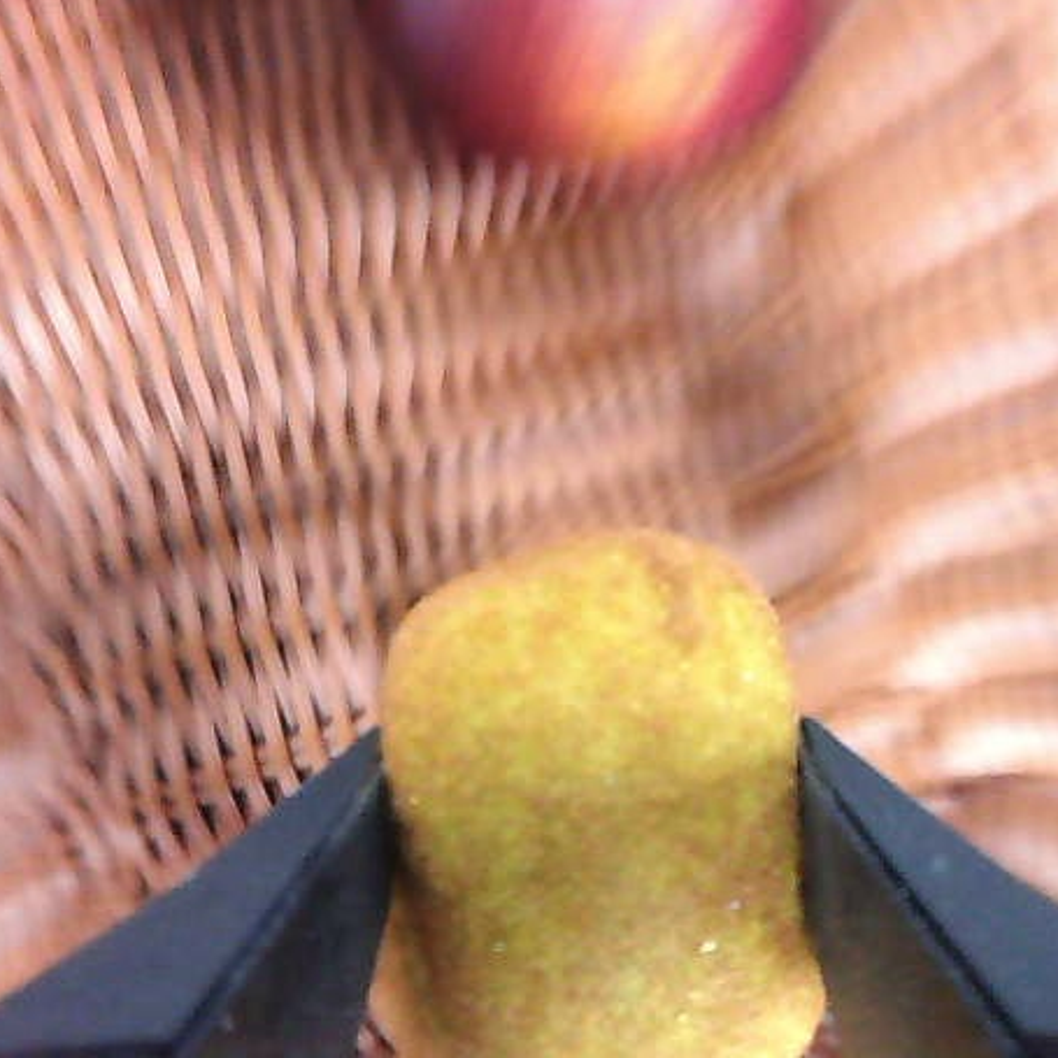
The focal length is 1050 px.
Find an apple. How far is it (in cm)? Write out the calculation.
Location: (596, 38)
Opposite edges: (401, 56), (803, 56)
Span in the image = 803 - 401 = 402 px
True span: about 5.6 cm
Distance from the camera = focal length * true span / span in the image = 1050 * 5.6 / 402 = 14.6 cm
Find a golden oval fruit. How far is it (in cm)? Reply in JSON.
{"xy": [596, 789], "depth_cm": 10.9}
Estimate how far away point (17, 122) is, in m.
0.172
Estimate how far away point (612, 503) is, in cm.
18.5
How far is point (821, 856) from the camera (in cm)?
10.5
